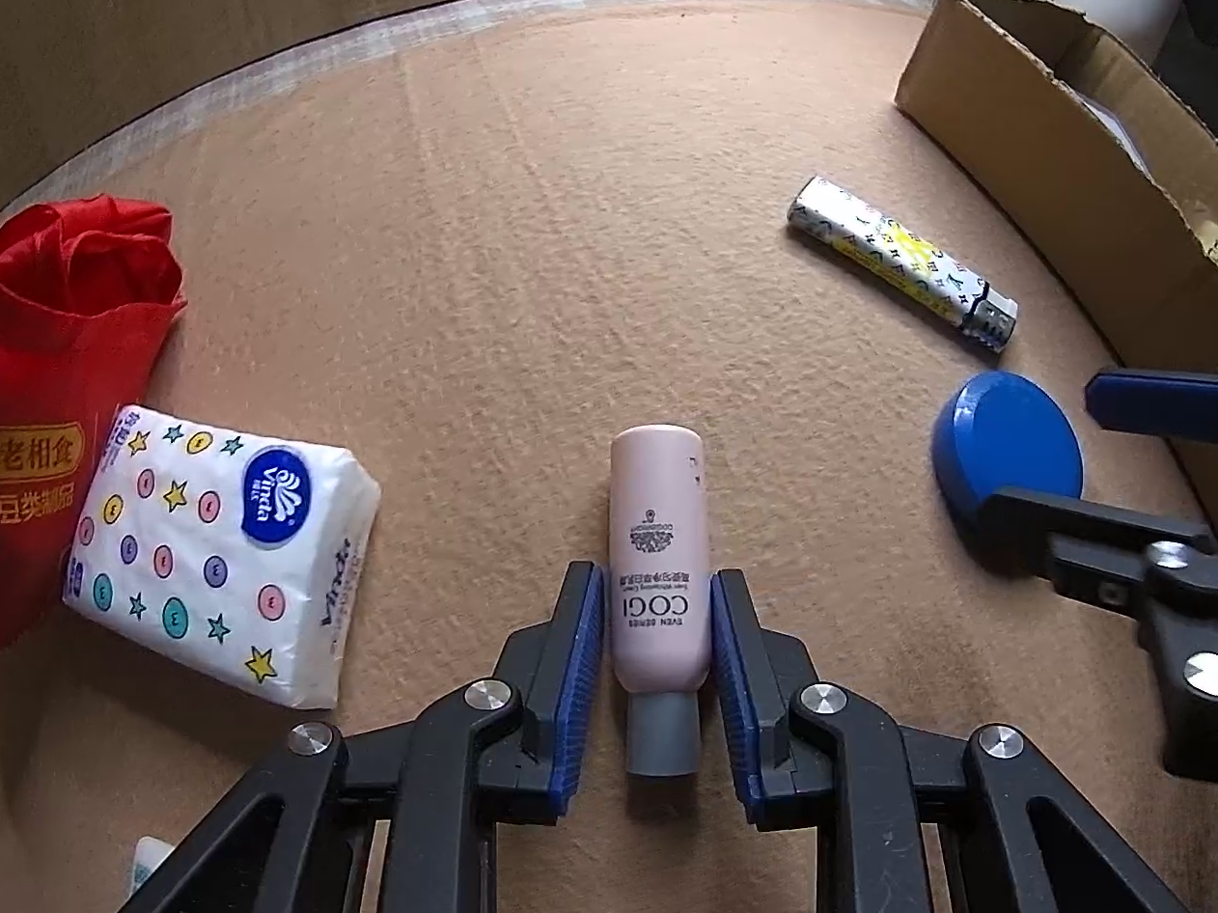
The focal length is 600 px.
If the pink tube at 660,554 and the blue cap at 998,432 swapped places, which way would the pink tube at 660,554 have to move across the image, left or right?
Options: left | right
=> right
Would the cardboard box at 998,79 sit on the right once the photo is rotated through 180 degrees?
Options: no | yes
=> no
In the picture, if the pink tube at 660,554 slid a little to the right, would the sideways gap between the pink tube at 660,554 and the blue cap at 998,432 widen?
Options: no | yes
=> no
